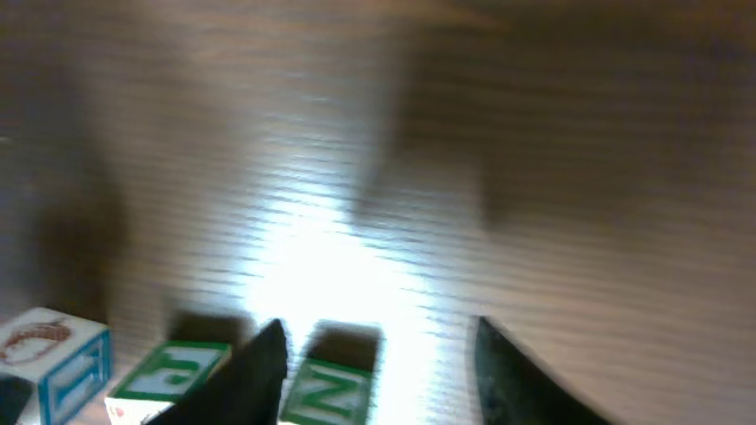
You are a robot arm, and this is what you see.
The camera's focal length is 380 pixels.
Query: Which of the image's two halves, left or right, should you print if you want the blue-printed cube at (53,342) out of the print?
Result: right
Query: Between the green-printed cube at (328,394) and the blue-printed cube at (53,342), which has the smaller pixel column number, counting from the image's left edge: the green-printed cube at (328,394) or the blue-printed cube at (53,342)?
Result: the blue-printed cube
